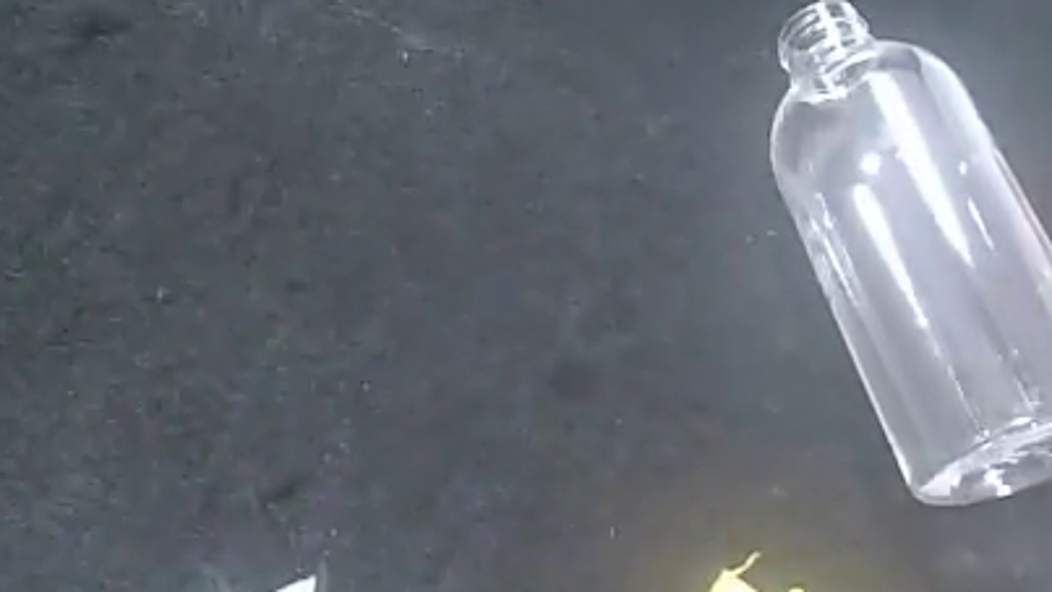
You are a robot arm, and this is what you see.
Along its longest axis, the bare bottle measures 10.7cm.
